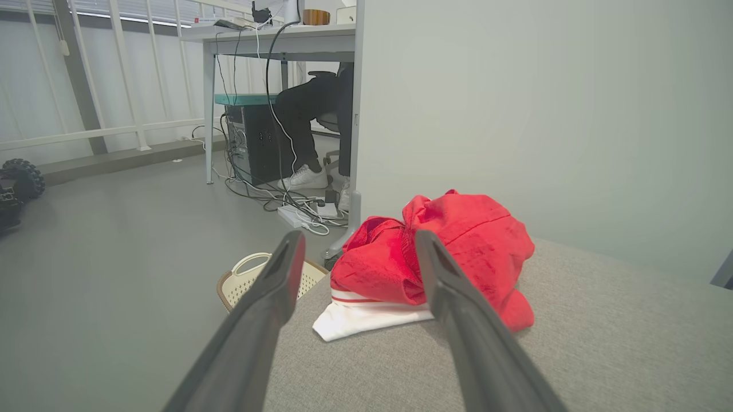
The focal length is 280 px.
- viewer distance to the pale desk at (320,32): 91 cm
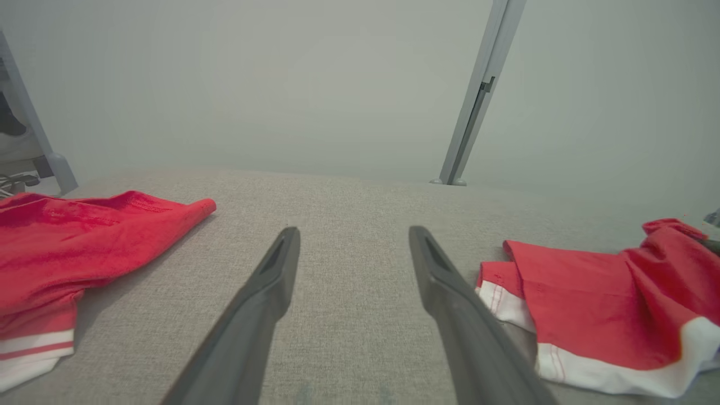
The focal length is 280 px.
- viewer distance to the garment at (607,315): 21 cm
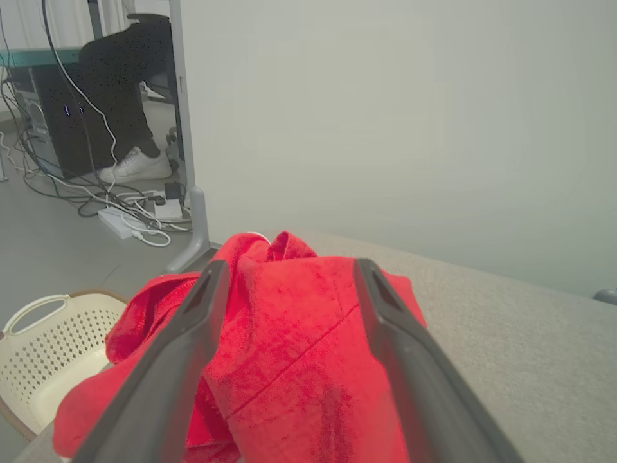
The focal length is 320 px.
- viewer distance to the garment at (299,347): 14 cm
